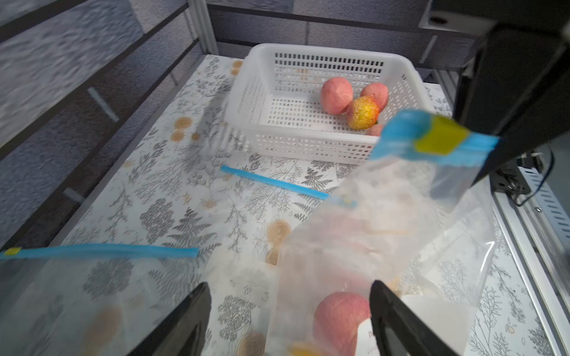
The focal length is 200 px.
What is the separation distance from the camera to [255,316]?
0.26 meters

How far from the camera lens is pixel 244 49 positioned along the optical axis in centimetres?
67.6

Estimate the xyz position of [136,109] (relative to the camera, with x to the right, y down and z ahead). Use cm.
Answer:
(-34.6, -14.5, 45.6)

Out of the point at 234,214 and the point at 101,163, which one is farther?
the point at 101,163

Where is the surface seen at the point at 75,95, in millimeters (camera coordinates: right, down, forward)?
(-362, -130, 341)

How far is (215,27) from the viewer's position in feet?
2.10

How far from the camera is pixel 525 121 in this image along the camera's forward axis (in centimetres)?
8.9

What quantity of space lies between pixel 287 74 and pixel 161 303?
18.94 inches

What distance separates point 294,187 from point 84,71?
1.363 ft

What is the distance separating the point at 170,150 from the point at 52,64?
0.638 ft

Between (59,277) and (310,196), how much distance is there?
38.6 centimetres

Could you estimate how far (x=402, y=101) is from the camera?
410mm

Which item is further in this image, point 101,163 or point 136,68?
point 136,68

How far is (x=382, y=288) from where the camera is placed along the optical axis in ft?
0.28

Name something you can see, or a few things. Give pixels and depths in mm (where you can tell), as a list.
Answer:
- blue zipper strip (401,136)
- white basket (324,52): 449 mm
- yellow slider (441,139)

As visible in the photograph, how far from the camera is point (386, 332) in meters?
0.08

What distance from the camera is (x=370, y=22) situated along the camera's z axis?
551 mm

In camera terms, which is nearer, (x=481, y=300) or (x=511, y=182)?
(x=481, y=300)
